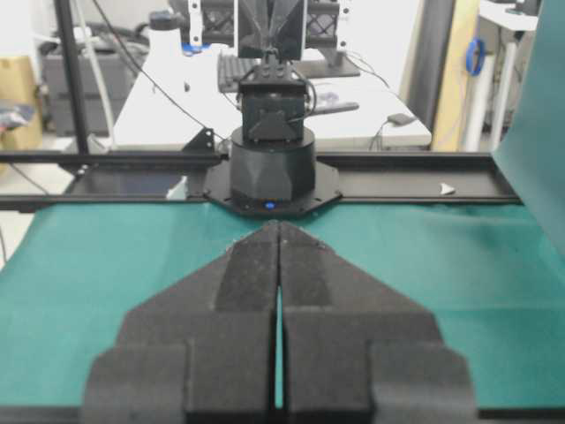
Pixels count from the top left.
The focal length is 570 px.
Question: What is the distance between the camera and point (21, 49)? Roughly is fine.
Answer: 124 in

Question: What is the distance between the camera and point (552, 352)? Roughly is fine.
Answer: 22 in

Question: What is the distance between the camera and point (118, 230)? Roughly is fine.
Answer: 30 in

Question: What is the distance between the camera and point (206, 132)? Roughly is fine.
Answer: 39 in

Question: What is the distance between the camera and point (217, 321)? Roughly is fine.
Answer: 4 in

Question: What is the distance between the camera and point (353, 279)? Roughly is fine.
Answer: 4 in

